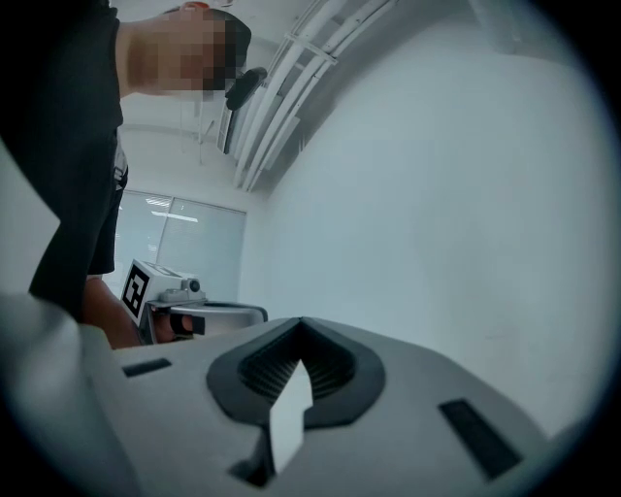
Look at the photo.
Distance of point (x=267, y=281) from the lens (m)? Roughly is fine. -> approximately 1.67 m
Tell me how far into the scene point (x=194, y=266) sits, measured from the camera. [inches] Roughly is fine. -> approximately 58 in
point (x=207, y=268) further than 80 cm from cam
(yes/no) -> yes
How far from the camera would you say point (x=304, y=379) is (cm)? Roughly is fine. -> approximately 62 cm
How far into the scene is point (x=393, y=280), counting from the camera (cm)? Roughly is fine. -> approximately 53 cm
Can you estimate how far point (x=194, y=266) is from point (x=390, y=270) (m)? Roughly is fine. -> approximately 1.95 m
